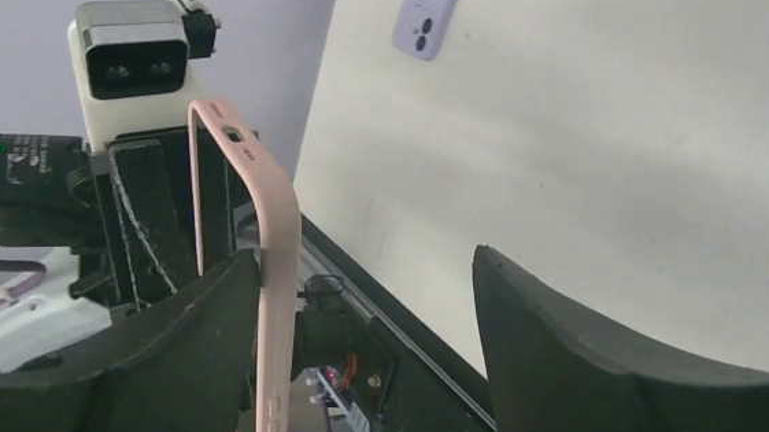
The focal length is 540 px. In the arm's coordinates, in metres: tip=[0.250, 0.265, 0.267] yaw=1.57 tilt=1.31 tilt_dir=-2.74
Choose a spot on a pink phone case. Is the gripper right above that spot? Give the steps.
Pink phone case: pixel (267, 184)
Going straight down, the gripper lands at: (758, 282)
Error right in the picture: about -0.008 m
Error up in the picture: about 0.020 m
Picture right, in the arm's axes = (cos(yaw), sin(yaw)) = (cos(1.57), sin(1.57)) = (0.001, 1.000)
Picture up, in the arm's axes = (-sin(yaw), cos(yaw)) = (-1.000, 0.001)
Move = error right * picture right + error up * picture up = -0.008 * (0.001, 1.000) + 0.020 * (-1.000, 0.001) = (-0.020, -0.008) m
New position = tip + move = (0.250, 0.265) + (-0.020, -0.008) = (0.230, 0.257) m
Distance to move = sqrt((-0.020)^2 + (-0.008)^2) = 0.022 m
Lined up (within 0.02 m)? 0.022 >= 0.02, so no
